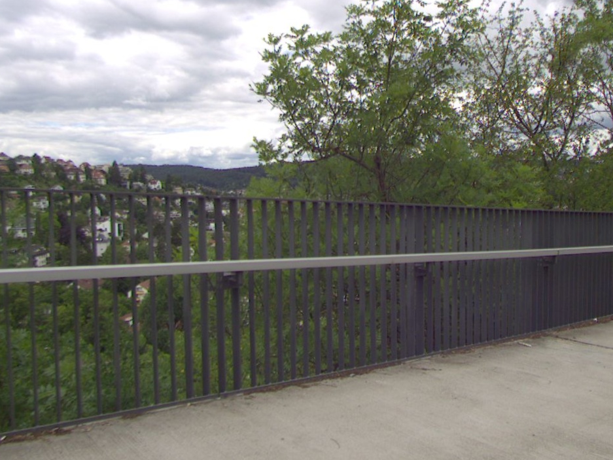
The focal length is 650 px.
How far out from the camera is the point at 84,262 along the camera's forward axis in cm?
362

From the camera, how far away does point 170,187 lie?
4074 mm

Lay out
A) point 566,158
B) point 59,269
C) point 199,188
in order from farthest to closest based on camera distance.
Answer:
point 566,158, point 199,188, point 59,269

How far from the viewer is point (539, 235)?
268 inches

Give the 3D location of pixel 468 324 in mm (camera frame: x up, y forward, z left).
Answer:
(-1250, 8878, -2242)

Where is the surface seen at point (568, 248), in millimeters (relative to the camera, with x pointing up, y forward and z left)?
(-190, 6917, -2844)

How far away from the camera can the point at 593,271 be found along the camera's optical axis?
7.71 metres

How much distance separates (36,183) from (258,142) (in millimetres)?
4802

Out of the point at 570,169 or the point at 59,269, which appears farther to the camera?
the point at 570,169

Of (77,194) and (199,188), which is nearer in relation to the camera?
(77,194)

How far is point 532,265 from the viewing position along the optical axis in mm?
6730

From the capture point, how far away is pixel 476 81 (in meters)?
11.5

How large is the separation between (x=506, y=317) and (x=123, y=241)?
5372mm

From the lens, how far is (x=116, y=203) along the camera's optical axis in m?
3.90

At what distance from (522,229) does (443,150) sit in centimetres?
173

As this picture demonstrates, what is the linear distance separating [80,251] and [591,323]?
582 centimetres

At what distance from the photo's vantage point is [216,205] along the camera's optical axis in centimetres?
444

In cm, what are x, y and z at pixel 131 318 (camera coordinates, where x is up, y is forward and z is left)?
(-87, 668, 177)

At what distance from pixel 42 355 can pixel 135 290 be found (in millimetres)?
35962

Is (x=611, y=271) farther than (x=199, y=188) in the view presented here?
Yes

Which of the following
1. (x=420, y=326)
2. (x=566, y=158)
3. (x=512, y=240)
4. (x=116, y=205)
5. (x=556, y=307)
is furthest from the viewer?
(x=566, y=158)

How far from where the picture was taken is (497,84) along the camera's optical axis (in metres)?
11.1

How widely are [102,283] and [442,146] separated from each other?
5.79m
